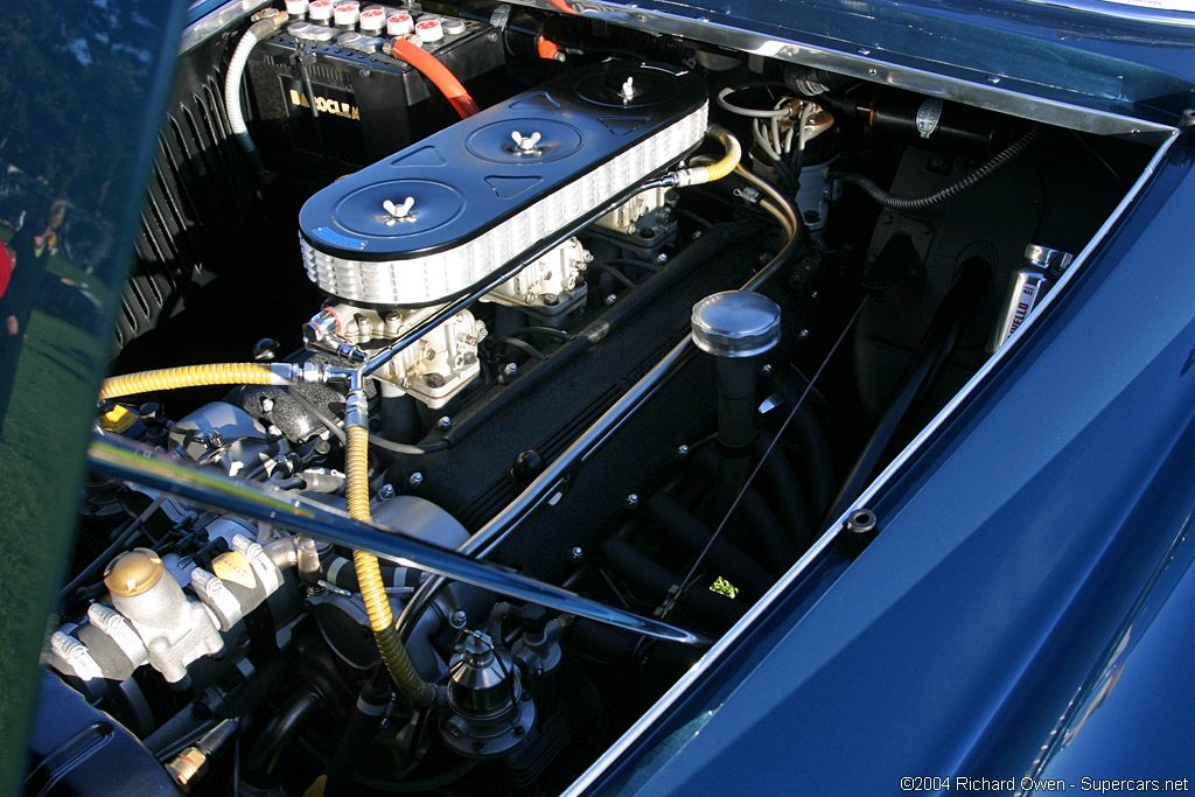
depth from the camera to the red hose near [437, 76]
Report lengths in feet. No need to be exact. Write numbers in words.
Five feet.
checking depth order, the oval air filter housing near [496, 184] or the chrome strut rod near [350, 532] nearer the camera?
The chrome strut rod.
